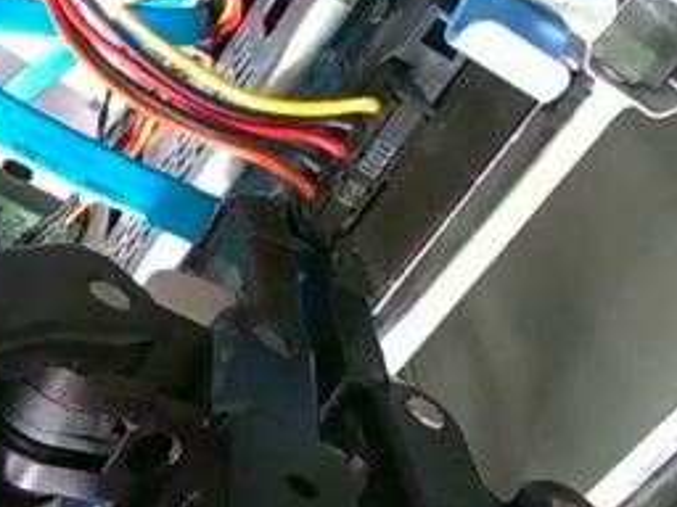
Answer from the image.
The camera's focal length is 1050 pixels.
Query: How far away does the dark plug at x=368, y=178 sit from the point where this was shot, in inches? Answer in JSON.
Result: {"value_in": 5.9}
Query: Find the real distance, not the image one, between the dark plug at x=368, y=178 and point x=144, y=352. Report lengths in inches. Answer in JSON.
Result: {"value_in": 2.0}
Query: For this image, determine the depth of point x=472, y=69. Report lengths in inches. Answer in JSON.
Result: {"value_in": 6.0}
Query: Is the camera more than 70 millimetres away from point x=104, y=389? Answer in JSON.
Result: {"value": true}
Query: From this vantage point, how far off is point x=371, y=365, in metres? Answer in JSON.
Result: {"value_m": 0.131}
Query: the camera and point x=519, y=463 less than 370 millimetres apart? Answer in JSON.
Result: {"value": true}
